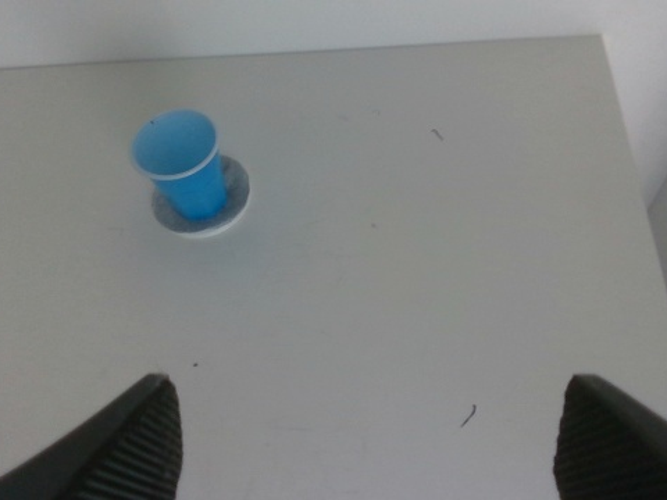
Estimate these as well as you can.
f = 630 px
Q1. Fingertips: closer than 260 millimetres to the cup? True or false?
A1. false

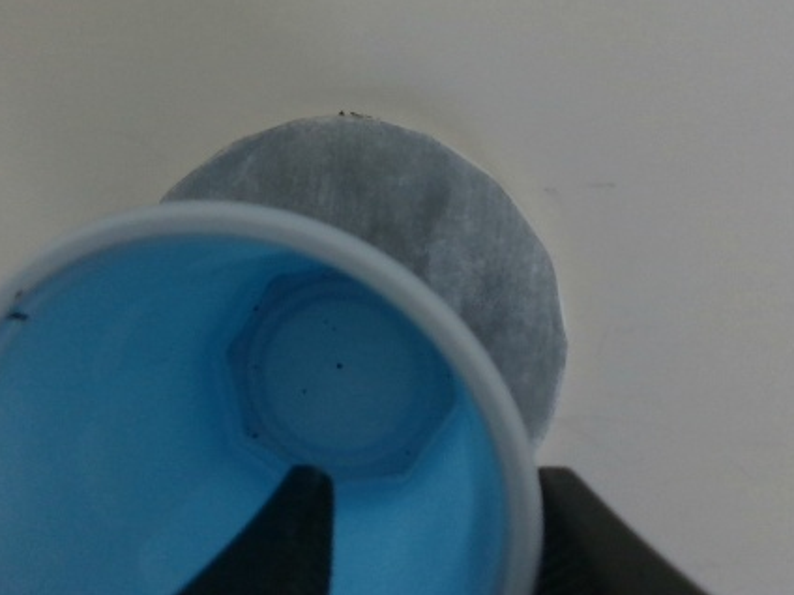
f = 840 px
Q2. Fingertips: closer than 29 millimetres to the cup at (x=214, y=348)? True or false?
A2. false

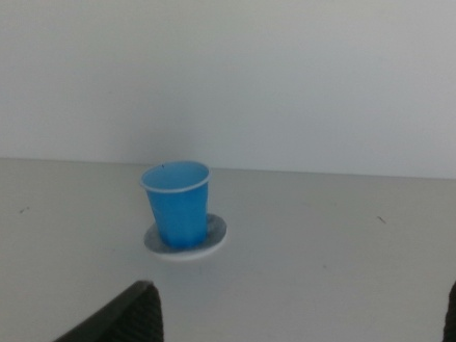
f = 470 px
Q3. Fingertips: closer than 770 millimetres to the cup? True or false?
A3. true

